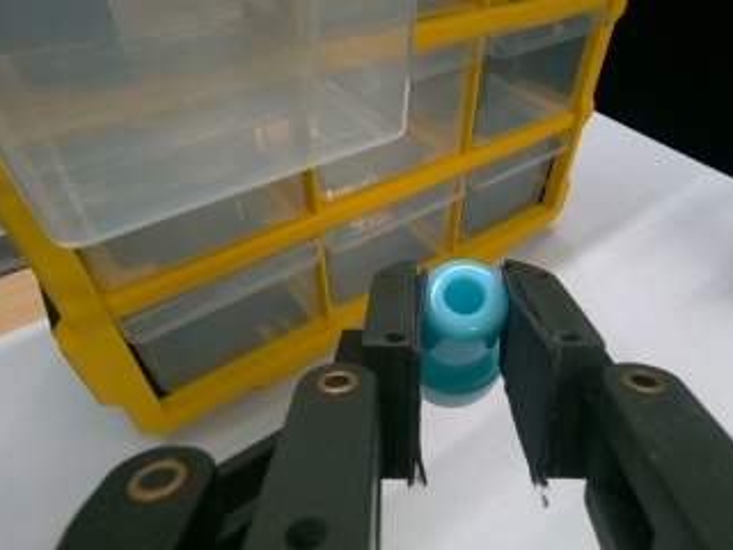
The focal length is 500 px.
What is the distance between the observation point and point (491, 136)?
0.354 m

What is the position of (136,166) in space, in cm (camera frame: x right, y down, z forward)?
(-6.0, -2.9, 13.5)

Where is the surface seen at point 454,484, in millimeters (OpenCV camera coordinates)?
(54, 128, 300)

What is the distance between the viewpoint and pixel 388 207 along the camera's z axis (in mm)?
326

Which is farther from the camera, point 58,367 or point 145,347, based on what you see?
point 58,367

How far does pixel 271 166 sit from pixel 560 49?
281mm

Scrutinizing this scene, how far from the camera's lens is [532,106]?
0.362 m

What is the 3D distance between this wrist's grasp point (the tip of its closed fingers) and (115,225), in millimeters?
93

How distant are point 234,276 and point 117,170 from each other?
0.498 feet

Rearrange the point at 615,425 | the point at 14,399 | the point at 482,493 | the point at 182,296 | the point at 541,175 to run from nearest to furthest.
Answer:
the point at 615,425 < the point at 182,296 < the point at 482,493 < the point at 14,399 < the point at 541,175

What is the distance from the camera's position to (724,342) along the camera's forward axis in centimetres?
37.1

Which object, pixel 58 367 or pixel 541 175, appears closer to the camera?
pixel 58 367

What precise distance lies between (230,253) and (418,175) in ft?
0.432

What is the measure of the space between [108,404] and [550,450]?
26.3 cm

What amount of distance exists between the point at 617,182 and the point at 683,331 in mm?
213

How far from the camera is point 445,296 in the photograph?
0.102 meters

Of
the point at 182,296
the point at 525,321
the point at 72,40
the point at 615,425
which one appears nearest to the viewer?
the point at 615,425

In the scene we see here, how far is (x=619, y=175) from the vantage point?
0.540m

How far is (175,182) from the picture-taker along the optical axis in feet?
0.467

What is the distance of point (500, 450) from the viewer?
315 millimetres

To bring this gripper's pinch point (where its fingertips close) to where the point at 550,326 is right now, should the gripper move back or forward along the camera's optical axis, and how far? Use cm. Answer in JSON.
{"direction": "back", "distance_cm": 3.5}

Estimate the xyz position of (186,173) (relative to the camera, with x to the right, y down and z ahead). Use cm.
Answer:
(-5.0, -2.8, 14.3)

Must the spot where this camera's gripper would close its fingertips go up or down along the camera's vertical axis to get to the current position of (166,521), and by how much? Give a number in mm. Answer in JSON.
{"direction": "down", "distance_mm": 18}

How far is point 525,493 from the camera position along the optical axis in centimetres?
29.5

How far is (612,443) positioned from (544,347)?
18mm

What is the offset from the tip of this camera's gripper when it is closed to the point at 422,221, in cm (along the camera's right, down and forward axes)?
(2.3, -4.8, 25.9)

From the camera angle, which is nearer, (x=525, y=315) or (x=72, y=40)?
(x=525, y=315)
